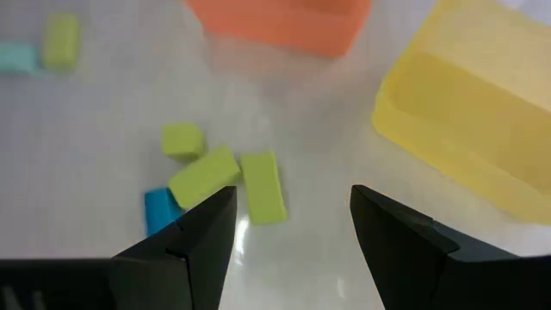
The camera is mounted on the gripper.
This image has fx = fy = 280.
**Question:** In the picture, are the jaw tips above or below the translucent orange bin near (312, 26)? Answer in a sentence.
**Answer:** In the picture, the jaw tips are below the translucent orange bin near (312, 26).

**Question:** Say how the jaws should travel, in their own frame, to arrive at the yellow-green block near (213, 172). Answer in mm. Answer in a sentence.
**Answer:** The fingertips will meet the yellow-green block near (213, 172) after a gripper-frame move of 63 mm left, 44 mm down and 123 mm forward.

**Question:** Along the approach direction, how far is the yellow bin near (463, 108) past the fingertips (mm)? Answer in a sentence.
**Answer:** The along-axis distance from the fingertips to the yellow bin near (463, 108) works out to 171 mm.

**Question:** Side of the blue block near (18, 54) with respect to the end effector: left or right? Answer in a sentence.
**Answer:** With the gripper as reference, the blue block near (18, 54) sits to the left.

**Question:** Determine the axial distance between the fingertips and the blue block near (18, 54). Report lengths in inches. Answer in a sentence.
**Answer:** The axial distance from the jaws to the blue block near (18, 54) is 9.2 in.

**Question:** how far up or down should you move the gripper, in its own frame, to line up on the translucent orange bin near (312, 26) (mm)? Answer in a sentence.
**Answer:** For the arm to point straight at the translucent orange bin near (312, 26), its up/down shift in the gripper's own frame is 75 mm up.

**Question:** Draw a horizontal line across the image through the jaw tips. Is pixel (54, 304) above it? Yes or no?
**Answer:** No.

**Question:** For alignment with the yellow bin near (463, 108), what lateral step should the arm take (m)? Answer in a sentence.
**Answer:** Measured left/right from the fingertips, the yellow bin near (463, 108) sits 0.172 m right.

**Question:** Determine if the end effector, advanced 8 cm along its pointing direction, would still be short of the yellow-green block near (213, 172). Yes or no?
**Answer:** yes

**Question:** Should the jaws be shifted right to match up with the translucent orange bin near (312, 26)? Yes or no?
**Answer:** yes

